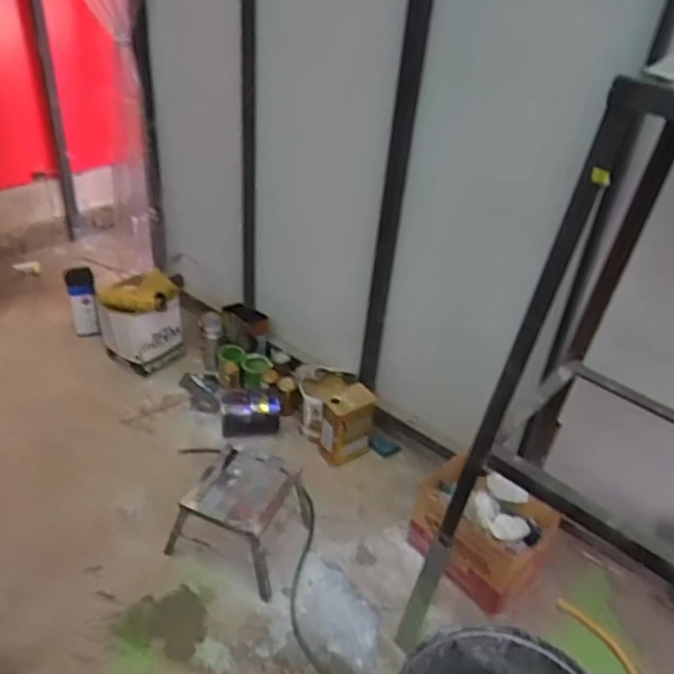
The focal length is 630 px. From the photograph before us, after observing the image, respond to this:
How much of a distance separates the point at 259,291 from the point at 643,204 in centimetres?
137.2

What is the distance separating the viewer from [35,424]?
1978 millimetres

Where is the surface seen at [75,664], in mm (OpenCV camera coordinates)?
(-624, 780, 1490)

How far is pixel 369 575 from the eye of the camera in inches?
69.46

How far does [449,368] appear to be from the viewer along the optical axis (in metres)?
1.823

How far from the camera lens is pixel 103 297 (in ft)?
7.131

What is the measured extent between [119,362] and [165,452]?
1.452ft

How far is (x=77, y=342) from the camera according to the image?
2.570 m

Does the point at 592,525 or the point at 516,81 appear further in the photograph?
the point at 592,525

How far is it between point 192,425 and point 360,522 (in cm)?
68.6

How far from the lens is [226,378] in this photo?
7.659ft

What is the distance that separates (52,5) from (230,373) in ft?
4.942

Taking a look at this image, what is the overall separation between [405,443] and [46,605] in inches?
46.52

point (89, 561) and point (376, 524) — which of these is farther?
point (376, 524)

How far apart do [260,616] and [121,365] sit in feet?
3.614

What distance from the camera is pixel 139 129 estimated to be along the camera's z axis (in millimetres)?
2296

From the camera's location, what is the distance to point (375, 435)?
2.169m

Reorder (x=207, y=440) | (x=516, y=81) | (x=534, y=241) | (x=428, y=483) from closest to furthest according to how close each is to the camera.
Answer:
1. (x=516, y=81)
2. (x=534, y=241)
3. (x=428, y=483)
4. (x=207, y=440)

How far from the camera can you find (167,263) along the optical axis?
268.3cm

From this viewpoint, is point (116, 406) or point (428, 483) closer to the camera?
point (428, 483)

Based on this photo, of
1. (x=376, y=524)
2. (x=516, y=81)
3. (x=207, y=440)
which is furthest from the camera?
(x=207, y=440)

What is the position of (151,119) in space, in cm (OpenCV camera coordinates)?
(-68.8, -80.8, 232.5)

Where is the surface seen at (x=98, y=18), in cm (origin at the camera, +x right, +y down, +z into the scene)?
(-82.3, -109.9, 215.7)
